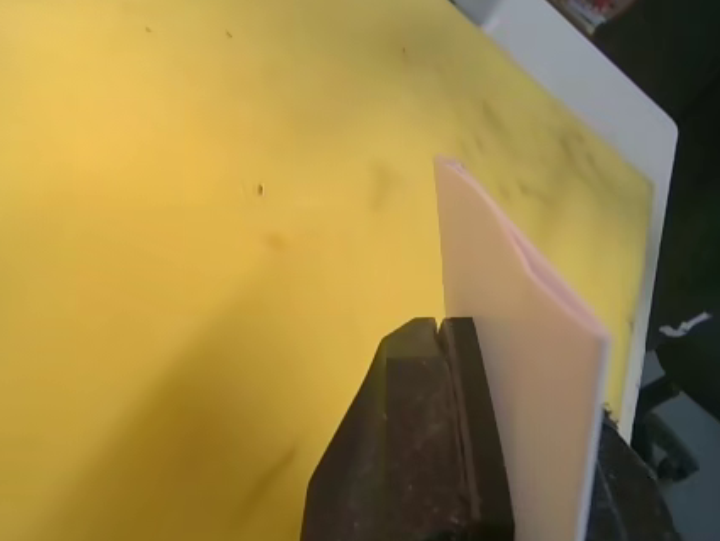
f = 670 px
**Question:** I'd like the distance from the camera to pixel (x=639, y=192).
**Answer:** 0.385 meters

**Question:** Pixel (x=253, y=277) is how far from the camera?
**Answer:** 0.185 meters

**Question:** What is the depth value of pixel (x=419, y=121)?
**Answer:** 0.290 meters

**Question:** Report the depth value at pixel (x=485, y=56).
**Answer:** 0.377 meters

**Question:** Work out how far pixel (x=322, y=50) is from the camera's viewpoint.
**Answer:** 0.279 meters

